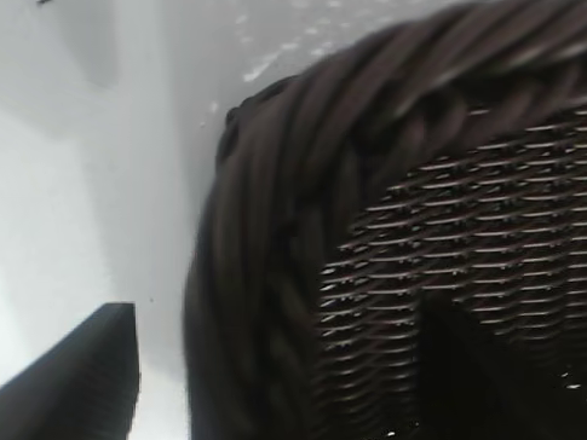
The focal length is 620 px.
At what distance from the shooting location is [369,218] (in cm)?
19.4

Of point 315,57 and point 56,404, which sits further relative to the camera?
point 315,57

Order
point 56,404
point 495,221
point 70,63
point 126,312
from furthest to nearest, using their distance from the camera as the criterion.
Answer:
point 495,221 > point 70,63 > point 126,312 > point 56,404

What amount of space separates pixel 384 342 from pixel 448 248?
38mm

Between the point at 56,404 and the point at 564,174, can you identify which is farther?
the point at 564,174

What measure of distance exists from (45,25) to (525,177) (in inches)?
6.00

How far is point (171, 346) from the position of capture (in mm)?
186

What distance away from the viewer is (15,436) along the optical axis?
0.073 m

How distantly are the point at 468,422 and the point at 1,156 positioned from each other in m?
0.122

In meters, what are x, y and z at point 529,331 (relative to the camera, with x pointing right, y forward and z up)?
(0.086, 0.231, -0.041)

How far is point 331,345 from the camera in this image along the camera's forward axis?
0.672 ft

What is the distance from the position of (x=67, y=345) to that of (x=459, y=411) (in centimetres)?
6.4

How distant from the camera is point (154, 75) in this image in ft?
0.517

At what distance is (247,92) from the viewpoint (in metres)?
0.166

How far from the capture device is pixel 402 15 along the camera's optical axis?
6.87 inches

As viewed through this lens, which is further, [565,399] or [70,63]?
[70,63]

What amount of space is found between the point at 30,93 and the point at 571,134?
0.545 feet

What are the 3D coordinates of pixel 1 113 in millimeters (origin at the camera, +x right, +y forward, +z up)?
(-70, 150, 26)

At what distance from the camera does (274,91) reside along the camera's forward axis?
168 mm

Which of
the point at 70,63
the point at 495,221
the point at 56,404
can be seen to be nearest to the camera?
the point at 56,404

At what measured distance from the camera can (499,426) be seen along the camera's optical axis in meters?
0.091

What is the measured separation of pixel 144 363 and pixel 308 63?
9.9 cm

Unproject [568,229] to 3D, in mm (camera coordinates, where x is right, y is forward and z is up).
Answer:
(96, 222, -3)
